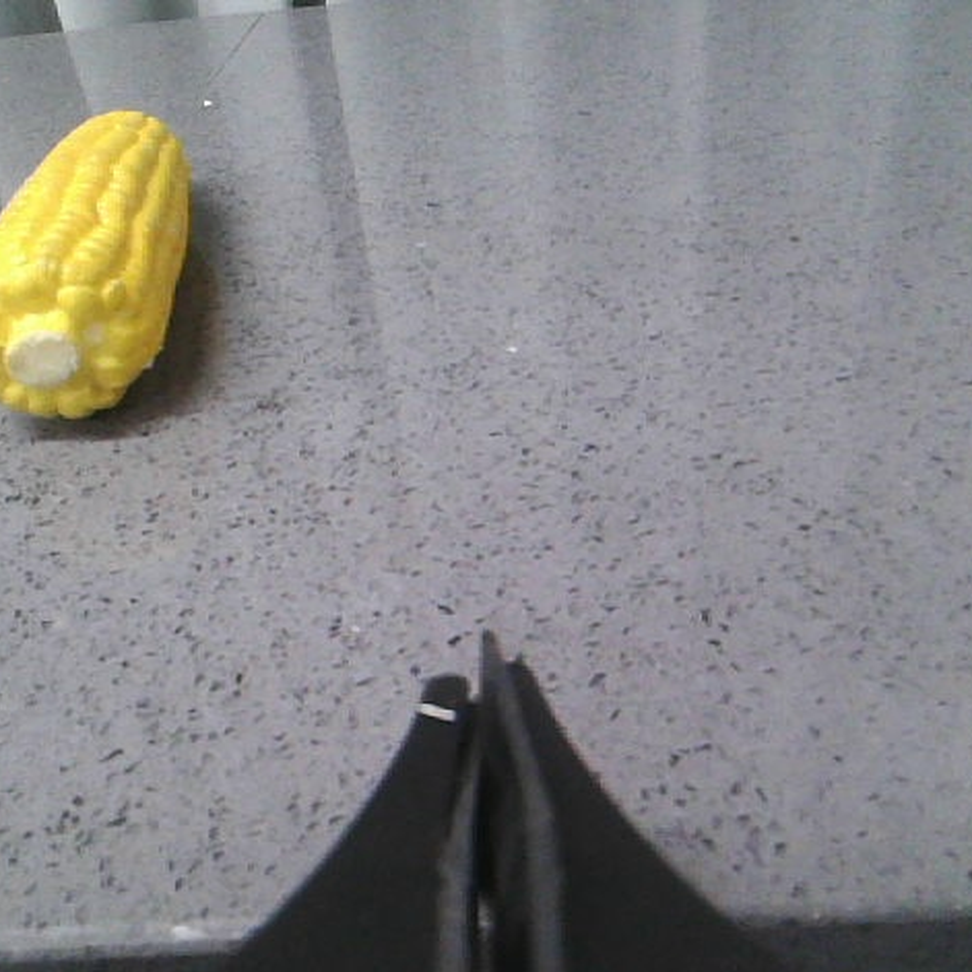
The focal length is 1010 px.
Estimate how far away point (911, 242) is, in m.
0.302
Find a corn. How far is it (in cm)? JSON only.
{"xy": [62, 304], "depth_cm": 23.9}
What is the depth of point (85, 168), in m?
0.287
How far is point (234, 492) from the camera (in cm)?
23.3
